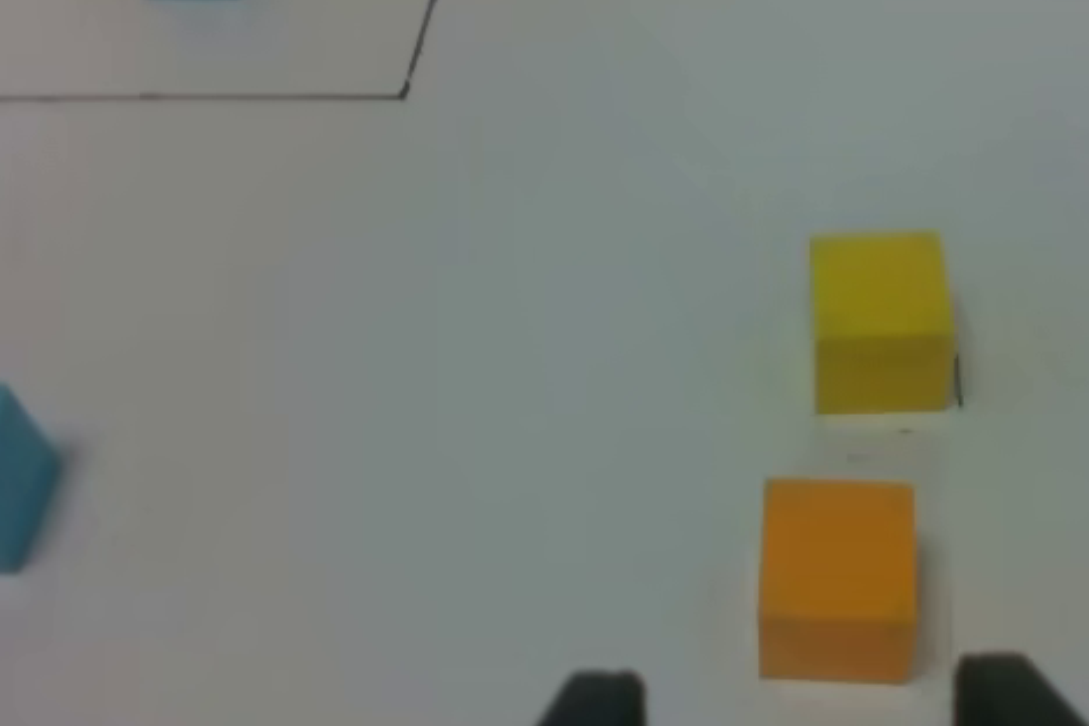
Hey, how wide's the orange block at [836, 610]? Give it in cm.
About 3.9cm.

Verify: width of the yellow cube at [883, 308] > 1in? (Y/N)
Y

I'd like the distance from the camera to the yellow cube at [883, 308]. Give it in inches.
16.2in or so.

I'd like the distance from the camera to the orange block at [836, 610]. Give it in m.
The camera is 0.356m from the orange block at [836, 610].

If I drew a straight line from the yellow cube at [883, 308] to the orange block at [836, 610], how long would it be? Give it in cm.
9.9cm

